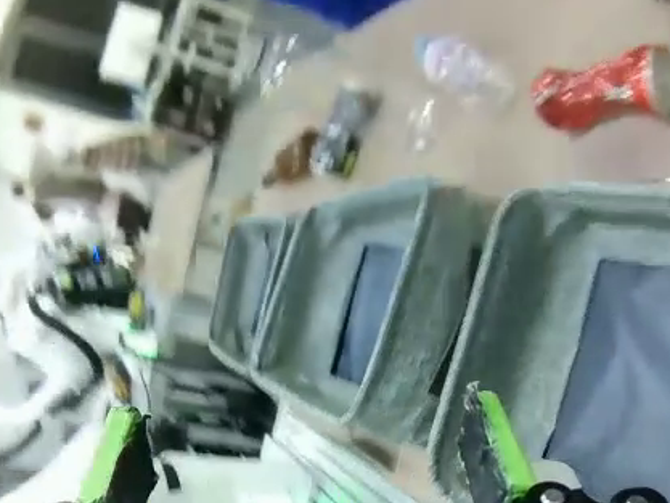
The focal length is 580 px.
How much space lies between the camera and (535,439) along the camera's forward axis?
0.408 meters

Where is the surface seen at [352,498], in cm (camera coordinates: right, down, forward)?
(3.2, 38.6, 86.3)

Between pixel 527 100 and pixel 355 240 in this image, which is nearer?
pixel 527 100

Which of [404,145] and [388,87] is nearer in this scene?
[404,145]

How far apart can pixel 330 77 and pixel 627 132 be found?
640 millimetres

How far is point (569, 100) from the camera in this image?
0.411 m

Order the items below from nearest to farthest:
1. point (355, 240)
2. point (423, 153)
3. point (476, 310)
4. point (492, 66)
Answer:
point (476, 310) → point (492, 66) → point (423, 153) → point (355, 240)

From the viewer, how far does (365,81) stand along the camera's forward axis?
2.772 ft

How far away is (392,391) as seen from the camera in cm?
45.1

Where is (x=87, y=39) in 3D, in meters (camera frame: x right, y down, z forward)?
(-2.153, -1.907, 4.645)

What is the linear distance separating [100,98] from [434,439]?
5304 millimetres

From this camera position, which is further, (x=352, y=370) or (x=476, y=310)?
(x=352, y=370)

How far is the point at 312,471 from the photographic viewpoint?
99.2 centimetres

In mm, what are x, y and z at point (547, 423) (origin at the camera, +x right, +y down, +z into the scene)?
(159, 125, 404)

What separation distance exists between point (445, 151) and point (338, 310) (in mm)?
233

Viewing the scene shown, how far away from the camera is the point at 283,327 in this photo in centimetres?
71.0

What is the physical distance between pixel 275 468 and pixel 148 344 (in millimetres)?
1936

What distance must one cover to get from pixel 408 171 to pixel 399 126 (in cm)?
7.9

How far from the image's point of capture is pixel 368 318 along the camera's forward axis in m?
0.678

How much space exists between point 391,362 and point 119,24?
4970mm

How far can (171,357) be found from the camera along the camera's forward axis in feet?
9.028

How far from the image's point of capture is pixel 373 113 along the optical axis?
80.1 cm

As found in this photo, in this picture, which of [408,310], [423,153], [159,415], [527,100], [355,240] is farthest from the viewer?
[159,415]
